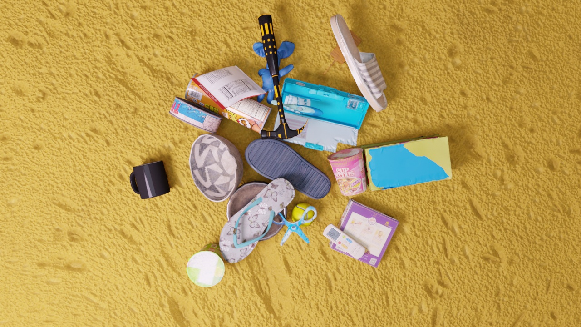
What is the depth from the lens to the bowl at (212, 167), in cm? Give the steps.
Opposite edges: (215, 134), (215, 202)
True size parallel to the image plane ~ 17.7 cm
Size in pixels = 202 - 134 = 68 px
Focal length ~ 420 px
Depth = focal length * true size / size in pixels = 420 * 17.7 / 68 = 109.3 cm
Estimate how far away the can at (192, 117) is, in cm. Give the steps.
Opposite edges: (172, 105), (219, 126)
True size parallel to the image plane ~ 13.2 cm
Size in pixels = sqrt((219 - 172)**2 + (126 - 105)**2) = 51 px
Depth = focal length * true size / size in pixels = 420 * 13.2 / 51 = 108.7 cm
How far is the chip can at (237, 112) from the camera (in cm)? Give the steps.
Opposite edges: (187, 85), (266, 120)
True size parallel to the image plane ~ 22.5 cm
Size in pixels = sqrt((266 - 187)**2 + (120 - 85)**2) = 86 px
Depth = focal length * true size / size in pixels = 420 * 22.5 / 86 = 109.9 cm
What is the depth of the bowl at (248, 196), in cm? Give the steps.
Opposite edges: (243, 184), (264, 240)
True size parallel to the image plane ~ 16.3 cm
Size in pixels = sqrt((264 - 243)**2 + (240 - 184)**2) = 60 px
Depth = focal length * true size / size in pixels = 420 * 16.3 / 60 = 114.1 cm
